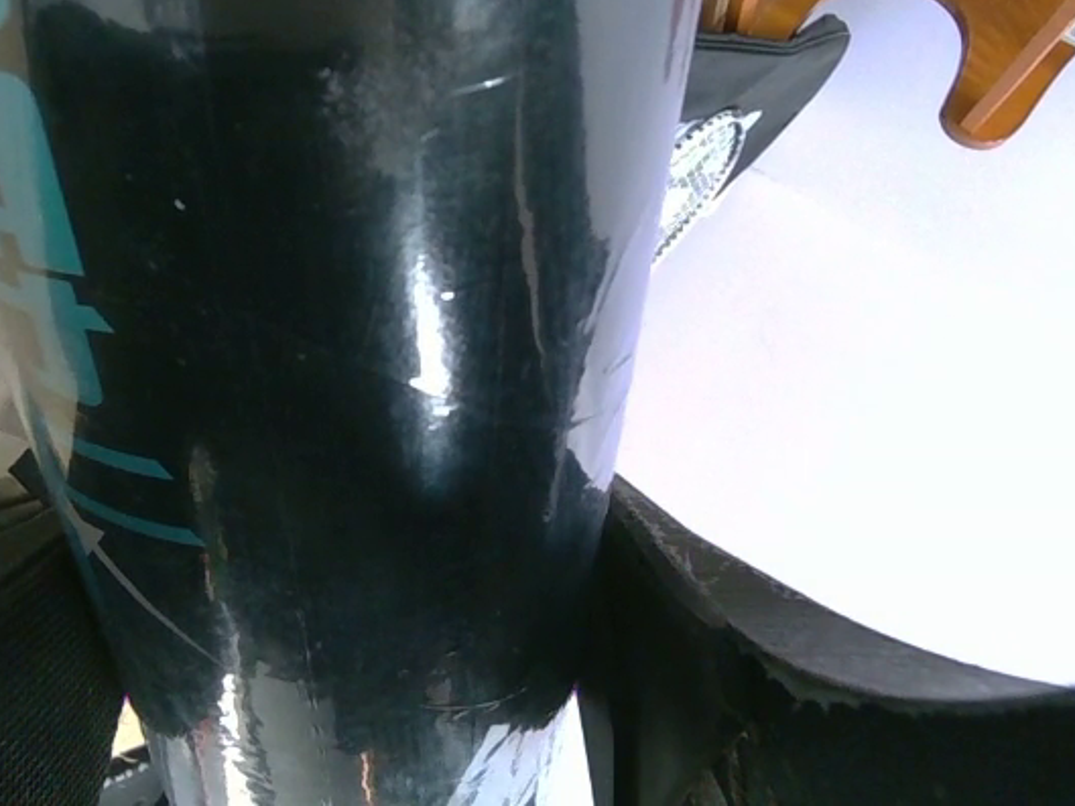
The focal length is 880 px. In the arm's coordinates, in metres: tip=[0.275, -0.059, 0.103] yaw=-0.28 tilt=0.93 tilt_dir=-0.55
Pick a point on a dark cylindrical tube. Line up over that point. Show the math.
Dark cylindrical tube: at (287, 55)
Going straight down, the gripper lands at: (19, 203)
Offset right in the picture: about -0.008 m (as if seen from straight overhead; perspective puts the point's pixel right of the landing spot)
Offset up in the picture: about 0.100 m
Picture right, in the arm's axes = (cos(yaw), sin(yaw)) = (cos(-0.28), sin(-0.28)) = (0.961, -0.276)
Picture up, in the arm's axes = (-sin(yaw), cos(yaw)) = (0.276, 0.961)
Move = offset right * picture right + offset up * picture up = -0.008 * (0.961, -0.276) + 0.100 * (0.276, 0.961) = (0.020, 0.098) m
Target = tip + move = (0.275, -0.059) + (0.020, 0.098) = (0.295, 0.039) m
Distance to move = sqrt(0.020^2 + 0.098^2) = 0.100 m
Lined up already (within 0.02 m)? 0.100 >= 0.02, so no
